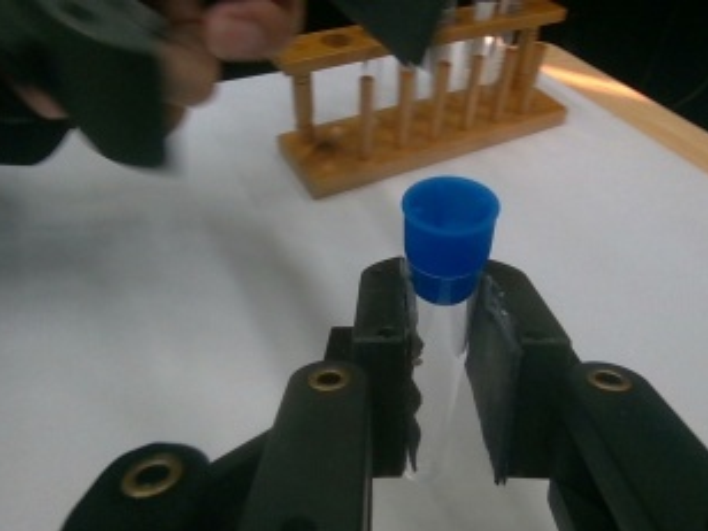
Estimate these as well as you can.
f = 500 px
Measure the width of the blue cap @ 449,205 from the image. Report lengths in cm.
I'd put it at 1.2 cm.
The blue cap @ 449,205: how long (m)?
That's around 0.019 m.
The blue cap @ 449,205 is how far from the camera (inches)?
Close to 2.8 in.
